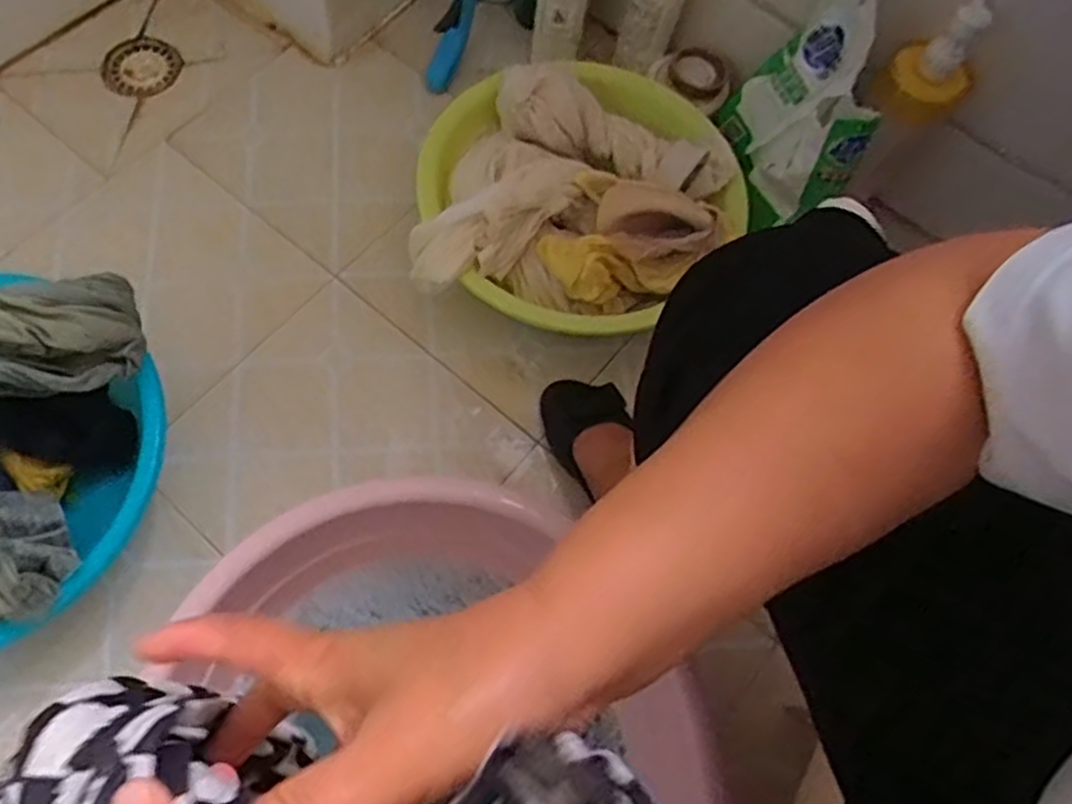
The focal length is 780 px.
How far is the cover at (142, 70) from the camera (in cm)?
104.5
